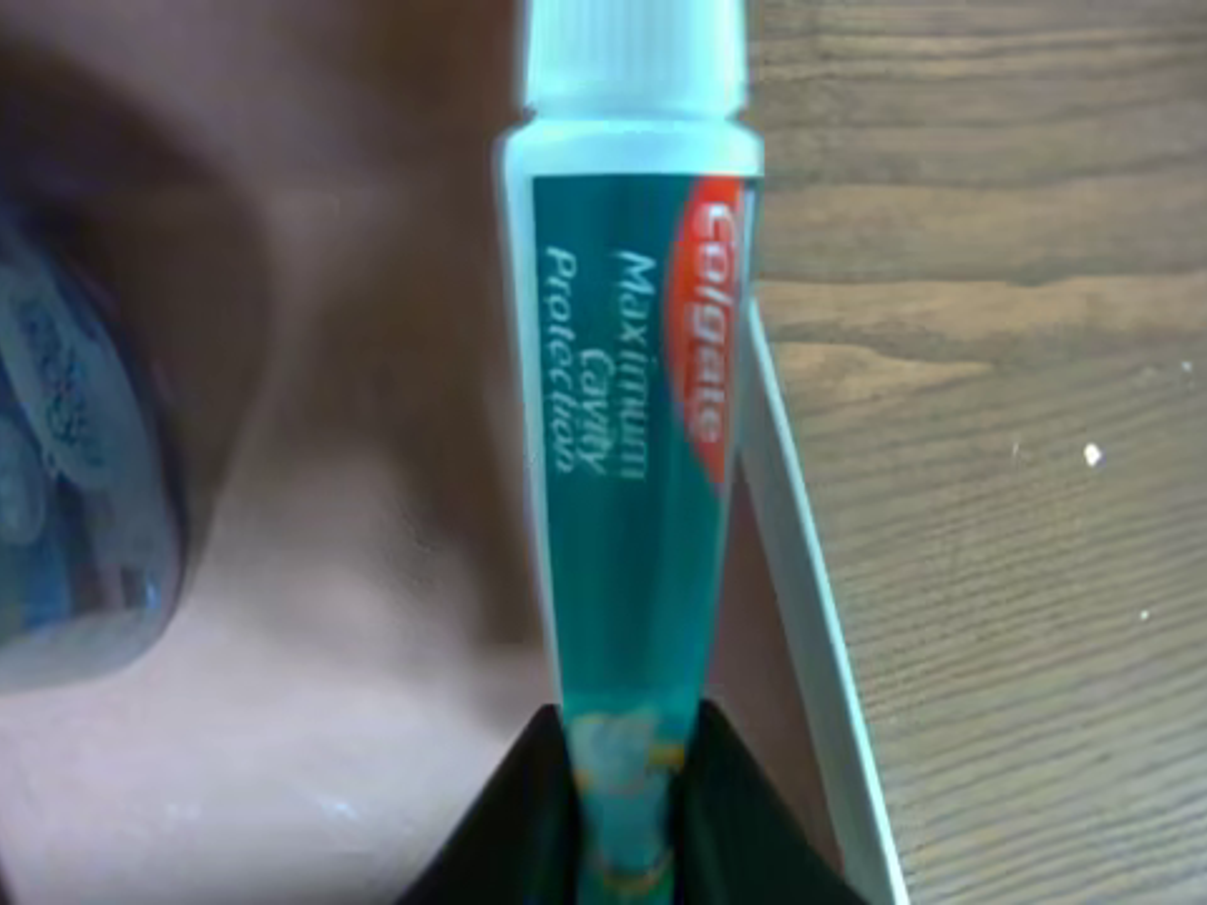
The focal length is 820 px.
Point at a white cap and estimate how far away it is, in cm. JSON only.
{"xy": [629, 54], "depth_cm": 6.4}
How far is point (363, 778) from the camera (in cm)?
16.4
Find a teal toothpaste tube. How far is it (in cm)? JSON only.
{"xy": [634, 162], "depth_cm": 6.3}
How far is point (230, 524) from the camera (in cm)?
16.2
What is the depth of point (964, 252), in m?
0.208
